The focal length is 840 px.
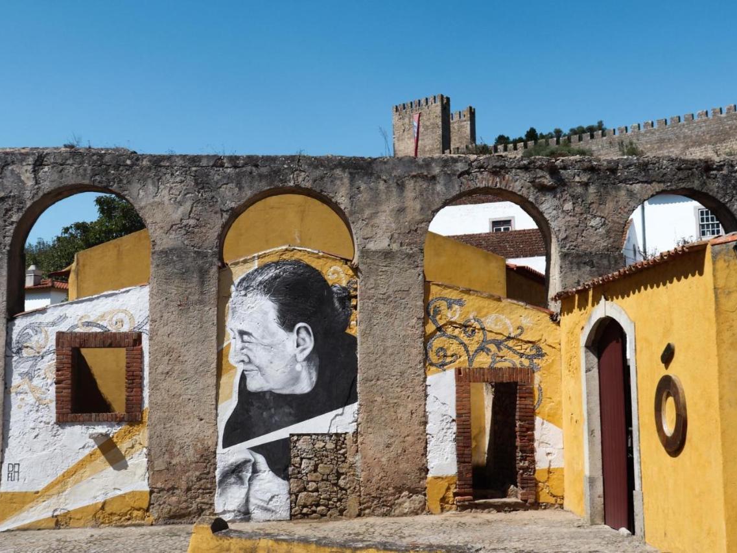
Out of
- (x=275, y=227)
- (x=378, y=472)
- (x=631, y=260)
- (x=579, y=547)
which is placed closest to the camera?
(x=579, y=547)

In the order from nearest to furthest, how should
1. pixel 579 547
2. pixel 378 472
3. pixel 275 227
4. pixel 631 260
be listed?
pixel 579 547 → pixel 378 472 → pixel 275 227 → pixel 631 260

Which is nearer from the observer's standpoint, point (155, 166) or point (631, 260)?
point (155, 166)

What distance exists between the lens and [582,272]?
11.7 metres

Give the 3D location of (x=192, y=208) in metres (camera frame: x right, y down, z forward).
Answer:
(-2.38, -0.92, 11.41)

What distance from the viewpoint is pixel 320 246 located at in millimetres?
15276

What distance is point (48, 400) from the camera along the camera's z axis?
36.4 ft

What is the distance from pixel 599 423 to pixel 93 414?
21.3 feet

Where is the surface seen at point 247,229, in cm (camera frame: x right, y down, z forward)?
(-219, -85, 1530)

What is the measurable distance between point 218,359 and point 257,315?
2.55 ft

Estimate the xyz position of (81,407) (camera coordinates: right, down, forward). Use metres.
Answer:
(-4.37, 2.00, 12.85)

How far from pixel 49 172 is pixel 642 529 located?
862 centimetres

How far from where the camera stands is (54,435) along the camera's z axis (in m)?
11.0

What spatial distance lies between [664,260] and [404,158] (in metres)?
4.40

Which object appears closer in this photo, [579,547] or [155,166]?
[579,547]

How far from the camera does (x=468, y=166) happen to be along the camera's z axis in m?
11.7

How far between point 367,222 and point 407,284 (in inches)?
39.4

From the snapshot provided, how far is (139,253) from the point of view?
15.4m

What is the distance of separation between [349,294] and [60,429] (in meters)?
4.20

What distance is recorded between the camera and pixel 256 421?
11.2m

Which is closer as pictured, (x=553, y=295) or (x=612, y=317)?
(x=612, y=317)

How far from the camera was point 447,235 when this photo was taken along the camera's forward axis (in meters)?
29.6

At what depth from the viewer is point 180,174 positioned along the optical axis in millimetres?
11445
